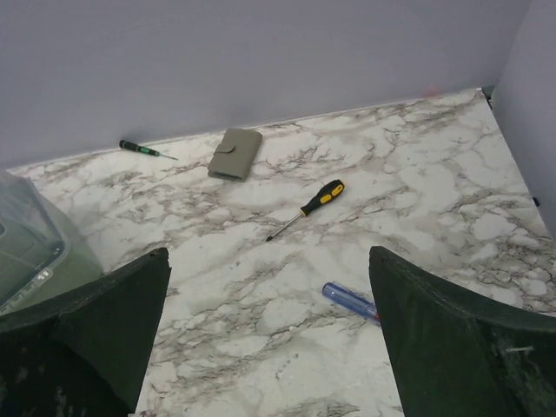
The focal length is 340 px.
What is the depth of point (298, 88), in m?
0.620
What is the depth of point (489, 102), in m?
0.624
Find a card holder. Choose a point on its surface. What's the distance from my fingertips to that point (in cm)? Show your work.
Where the fingertips would meet: at (267, 255), depth: about 14.9 cm
Card holder: at (234, 155), depth: about 63.0 cm
Forward = object depth - fingertip depth = 63.0 - 14.9 = 48.1 cm
Right of the fingertips: about -7.9 cm
Down from the fingertips: about -12.1 cm
Total distance = sqrt(forward^2 + right^2 + down^2) = sqrt(48.1^2 + (-7.9)^2 + (-12.1)^2) = 50.2 cm
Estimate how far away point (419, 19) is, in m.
0.516
